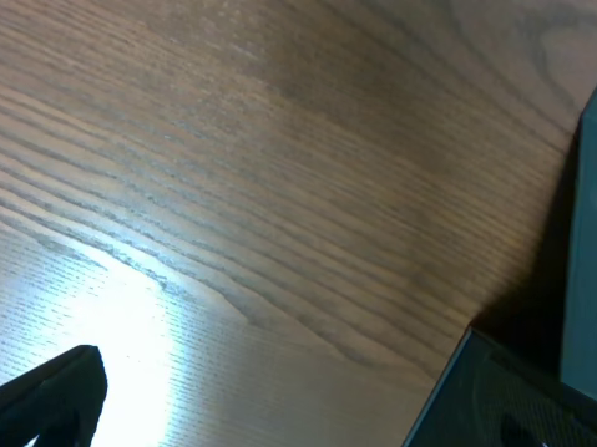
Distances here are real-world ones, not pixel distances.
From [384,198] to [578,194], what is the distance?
0.397ft

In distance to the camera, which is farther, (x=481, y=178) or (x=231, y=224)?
(x=481, y=178)

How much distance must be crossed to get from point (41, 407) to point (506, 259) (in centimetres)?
29.4

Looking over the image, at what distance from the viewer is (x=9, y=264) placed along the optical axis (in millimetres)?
239

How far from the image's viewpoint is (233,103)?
24.4 cm

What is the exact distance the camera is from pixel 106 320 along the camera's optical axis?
254 mm

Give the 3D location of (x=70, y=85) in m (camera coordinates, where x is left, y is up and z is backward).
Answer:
(0.131, 0.080, -0.228)

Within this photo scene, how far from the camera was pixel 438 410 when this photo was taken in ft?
0.967

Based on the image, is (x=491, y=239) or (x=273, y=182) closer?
(x=273, y=182)

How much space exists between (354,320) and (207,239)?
11.5 cm

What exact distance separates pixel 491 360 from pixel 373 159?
188 millimetres

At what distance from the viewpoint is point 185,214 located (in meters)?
0.251

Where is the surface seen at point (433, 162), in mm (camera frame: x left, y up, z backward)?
(-89, 40, -270)

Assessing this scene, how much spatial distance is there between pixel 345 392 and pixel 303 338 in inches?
2.13

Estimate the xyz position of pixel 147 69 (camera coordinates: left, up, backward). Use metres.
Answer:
(0.088, 0.090, -0.233)

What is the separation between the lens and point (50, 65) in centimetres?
22.5

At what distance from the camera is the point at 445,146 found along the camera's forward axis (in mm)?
270

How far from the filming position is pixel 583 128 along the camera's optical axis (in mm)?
277

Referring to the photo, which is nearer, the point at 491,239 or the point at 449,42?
the point at 449,42

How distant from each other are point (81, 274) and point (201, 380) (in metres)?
0.105

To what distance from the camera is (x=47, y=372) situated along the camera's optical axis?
0.248ft
